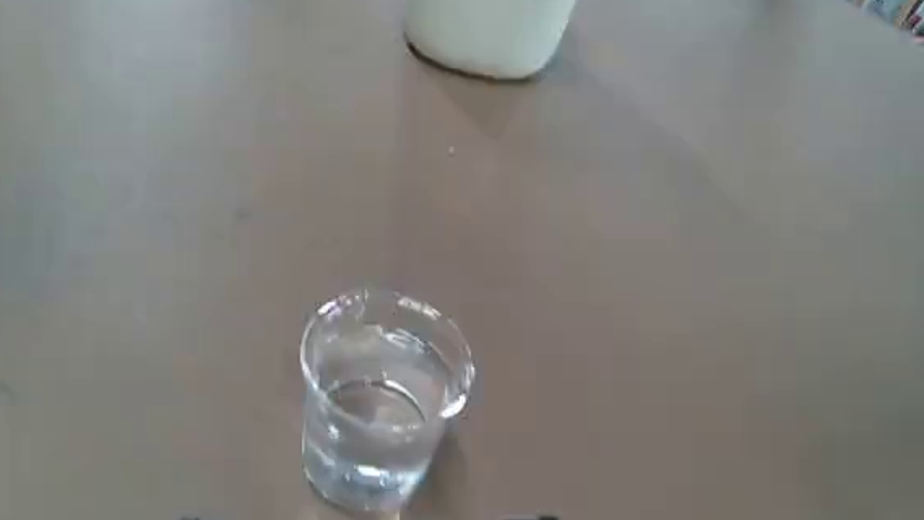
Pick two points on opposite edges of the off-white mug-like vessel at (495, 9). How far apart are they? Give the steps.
Real span ≈ 12.2 cm
Endpoints: (406, 9), (572, 9)
Apparent span = 572 - 406 = 166 px
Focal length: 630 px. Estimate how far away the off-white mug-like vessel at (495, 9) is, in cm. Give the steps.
Distance from the camera = focal length * real span / apparent span = 630 * 12.2 / 166 = 46.3 cm
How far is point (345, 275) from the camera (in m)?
0.331
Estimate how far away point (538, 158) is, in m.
0.432
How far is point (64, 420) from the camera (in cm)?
25.3
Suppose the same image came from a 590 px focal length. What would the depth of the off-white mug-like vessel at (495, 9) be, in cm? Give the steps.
Distance from the camera = focal length * real span / apparent span = 590 * 12.2 / 166 = 43.4 cm
